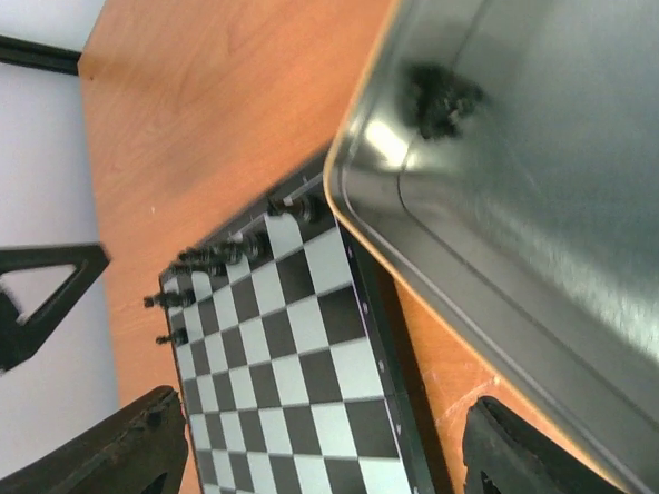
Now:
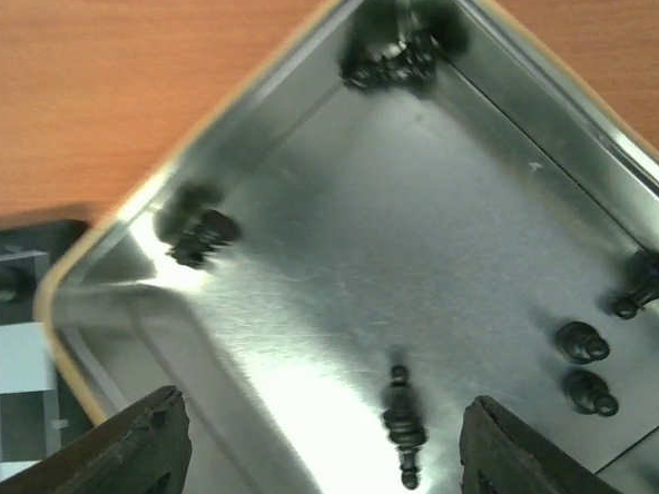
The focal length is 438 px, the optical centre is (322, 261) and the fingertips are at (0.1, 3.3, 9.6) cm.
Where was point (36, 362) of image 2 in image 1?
[338, 264]
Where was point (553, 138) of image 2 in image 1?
out of view
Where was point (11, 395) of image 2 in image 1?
[325, 296]
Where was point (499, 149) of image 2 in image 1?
out of view
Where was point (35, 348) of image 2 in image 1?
[335, 253]
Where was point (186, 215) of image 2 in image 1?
[420, 88]
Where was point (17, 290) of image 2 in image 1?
[314, 211]
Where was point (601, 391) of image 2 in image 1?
out of view
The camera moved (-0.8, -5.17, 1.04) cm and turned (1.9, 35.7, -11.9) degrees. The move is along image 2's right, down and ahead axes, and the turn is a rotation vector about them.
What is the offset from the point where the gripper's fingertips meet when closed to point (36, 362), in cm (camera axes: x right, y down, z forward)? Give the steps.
Match in image 1: (338, 264)
Lens distortion: small
Without the rotation = (338, 264) rotated by (-1.9, -35.7, 11.9) degrees = (30, 252)
Shift in y = 252 - 362 = -110 px
Pixels from centre = 252 - 261 = -9 px
Depth = (focal length × move down - pixels from centre × move ahead) / shift = (438 × (-5.17) - (-9) × 1.04) / (-110) = (-2264.46 - (-9.36)) / (-110) = -2255.1 / (-110) = 20.5 cm
Right of the camera ≈ -13.6 cm
Down from the camera ≈ 4.8 cm
From the fingertips = (right, down, depth) - fingertips = (-13.6, 4.8, 20.5) - (0.1, 3.3, 9.6) = (-13.7, 1.5, 10.9) cm
Between the fingers? no
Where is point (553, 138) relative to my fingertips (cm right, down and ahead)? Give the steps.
Match in image 1: out of view, so can't triangulate
Depth by eye ≈ 15.4 cm
Right of the camera ≈ 8.3 cm
Down from the camera ≈ -4.4 cm
From the fingertips = (right, down, depth) - fingertips = (8.3, -4.4, 15.4) - (0.1, 3.3, 9.6) = (8.2, -7.7, 5.8) cm
Between the fingers? no
